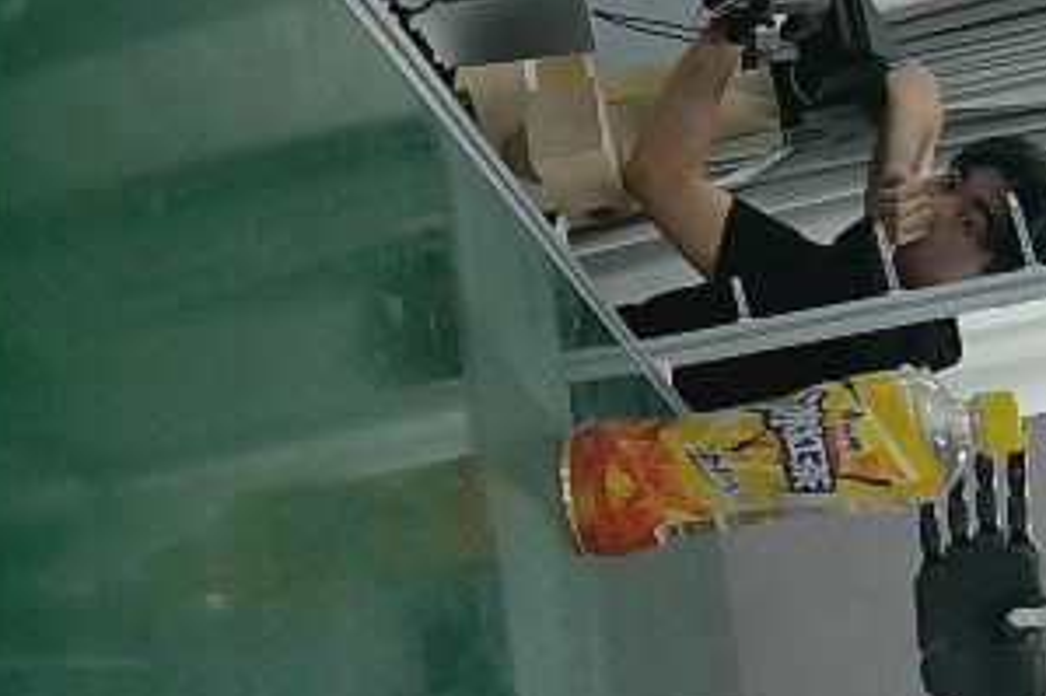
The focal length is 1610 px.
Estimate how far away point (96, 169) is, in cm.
31.6
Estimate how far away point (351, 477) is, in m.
0.45
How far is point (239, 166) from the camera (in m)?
0.40
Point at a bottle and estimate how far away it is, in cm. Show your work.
Position in the image: (886, 438)
Endpoints: (782, 400), (801, 507)
Size in pixels = √((801 - 782)² + (507 - 400)²) = 109 px
Physical size ≈ 5.8 cm
Depth = focal length × physical size / size in pixels = 1610 × 5.8 / 109 = 85.7 cm
